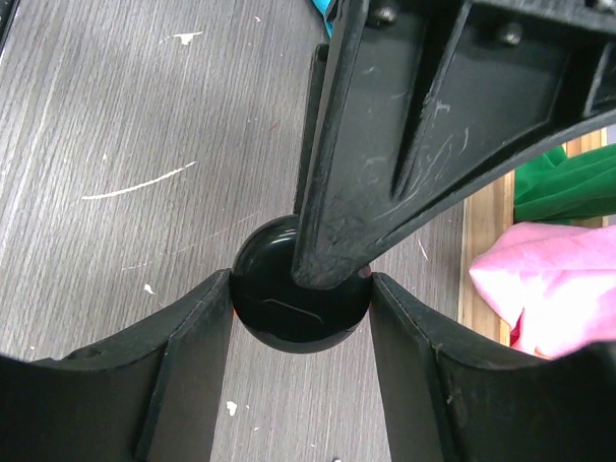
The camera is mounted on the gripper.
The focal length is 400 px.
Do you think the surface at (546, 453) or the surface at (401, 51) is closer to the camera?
The surface at (546, 453)

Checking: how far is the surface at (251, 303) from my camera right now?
13.1 cm

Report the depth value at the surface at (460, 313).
43.0 cm

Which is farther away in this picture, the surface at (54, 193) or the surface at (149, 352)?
The surface at (54, 193)

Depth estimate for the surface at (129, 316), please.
26.1 cm

